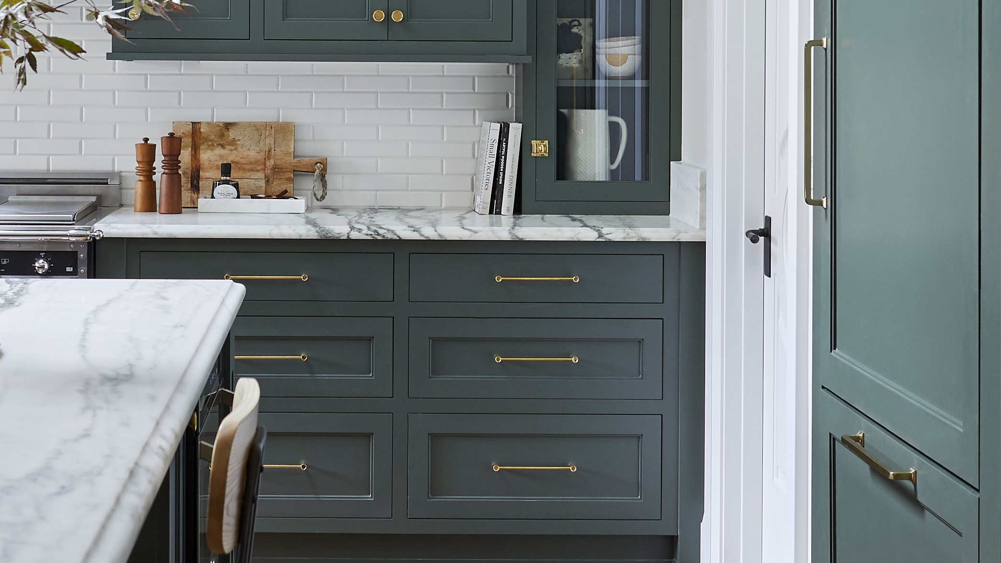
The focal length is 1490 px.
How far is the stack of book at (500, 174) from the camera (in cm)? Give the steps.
Endpoints: (502, 120), (494, 214)
True size ≈ 28.2 cm
Size in pixels = √((502 - 494)² + (214 - 120)²) = 94 px
Distance from the camera = focal length · true size / size in pixels = 1490 · 28.2 / 94 = 447.0 cm
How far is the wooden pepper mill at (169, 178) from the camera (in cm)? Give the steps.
Endpoints: (172, 132), (170, 214)
True size ≈ 24.7 cm
Size in pixels = √((172 - 170)² + (214 - 132)²) = 82 px
Distance from the camera = focal length · true size / size in pixels = 1490 · 24.7 / 82 = 448.8 cm
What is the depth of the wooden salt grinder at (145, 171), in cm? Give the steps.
Endpoints: (146, 138), (145, 212)
True size ≈ 22.4 cm
Size in pixels = √((146 - 145)² + (212 - 138)²) = 74 px
Distance from the camera = focal length · true size / size in pixels = 1490 · 22.4 / 74 = 451.0 cm
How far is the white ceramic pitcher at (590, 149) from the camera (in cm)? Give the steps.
Endpoints: (594, 108), (594, 181)
True size ≈ 21.6 cm
Size in pixels = 181 - 108 = 73 px
Distance from the camera = focal length · true size / size in pixels = 1490 · 21.6 / 73 = 440.9 cm
